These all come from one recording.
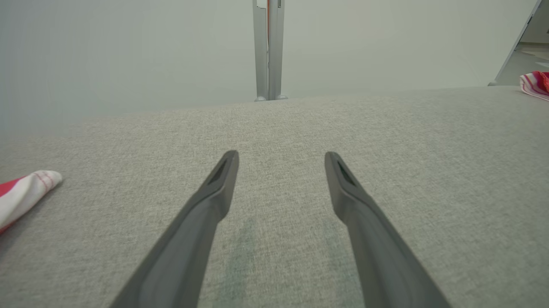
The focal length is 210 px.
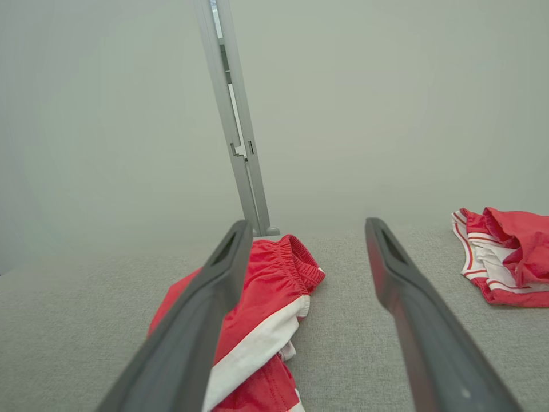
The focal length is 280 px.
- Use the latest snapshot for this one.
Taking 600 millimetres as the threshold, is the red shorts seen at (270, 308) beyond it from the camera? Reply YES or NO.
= NO.
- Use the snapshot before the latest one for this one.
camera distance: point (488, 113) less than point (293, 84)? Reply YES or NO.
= YES.
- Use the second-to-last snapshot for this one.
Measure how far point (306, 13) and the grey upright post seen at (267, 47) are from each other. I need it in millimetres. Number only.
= 125
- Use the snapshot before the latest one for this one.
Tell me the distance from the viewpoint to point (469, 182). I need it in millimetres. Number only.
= 157
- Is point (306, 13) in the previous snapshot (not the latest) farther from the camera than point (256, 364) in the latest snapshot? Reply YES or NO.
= YES.
